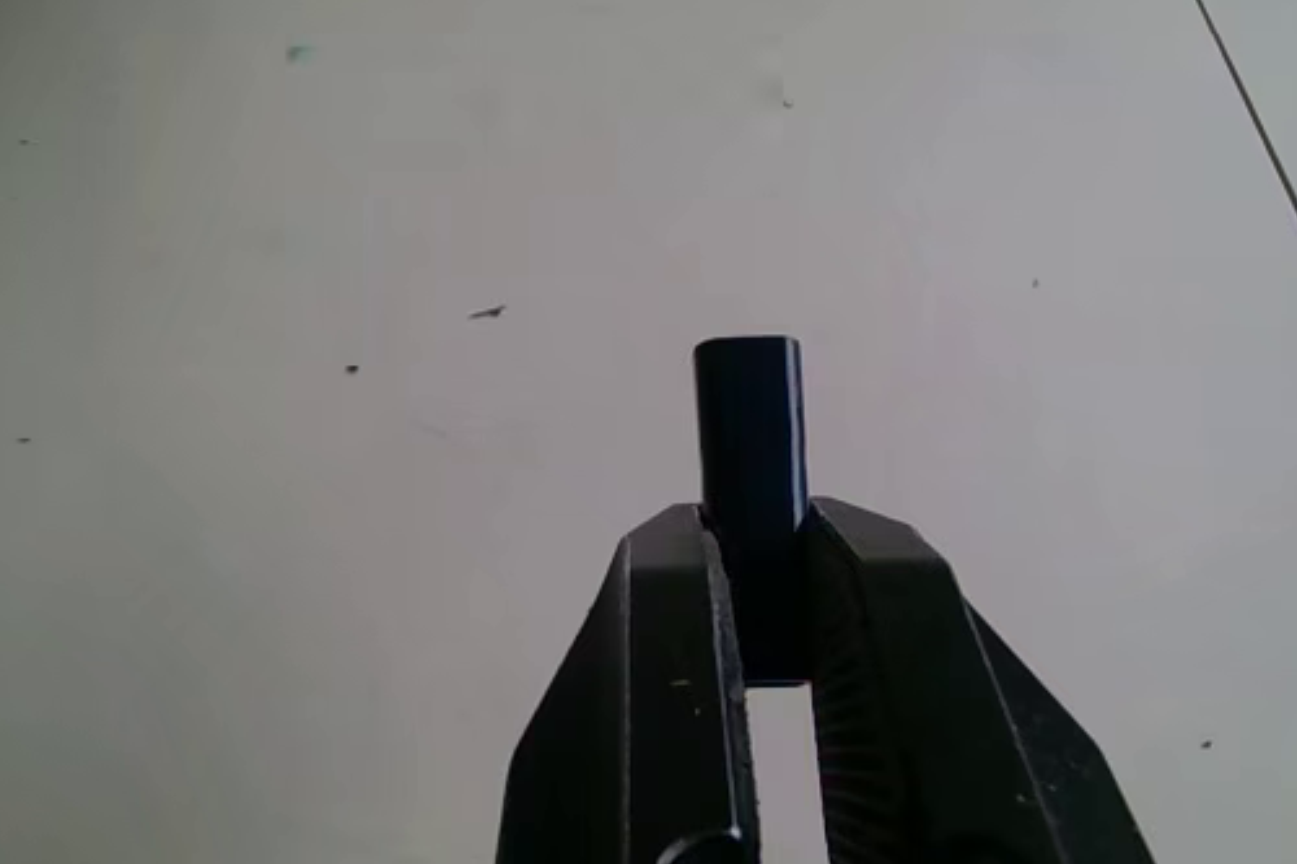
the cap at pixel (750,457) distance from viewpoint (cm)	10
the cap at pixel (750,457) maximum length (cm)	3
